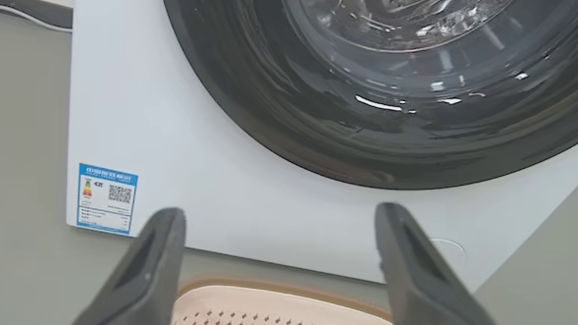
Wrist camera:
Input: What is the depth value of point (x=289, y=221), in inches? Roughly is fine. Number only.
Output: 25
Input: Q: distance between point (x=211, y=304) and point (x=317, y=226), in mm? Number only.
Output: 188
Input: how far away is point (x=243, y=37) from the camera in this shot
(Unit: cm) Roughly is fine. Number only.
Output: 46
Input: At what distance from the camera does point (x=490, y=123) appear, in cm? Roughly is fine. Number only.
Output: 53
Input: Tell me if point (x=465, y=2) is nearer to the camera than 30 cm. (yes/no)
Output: no
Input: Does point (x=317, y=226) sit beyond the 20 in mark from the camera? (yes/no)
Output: yes
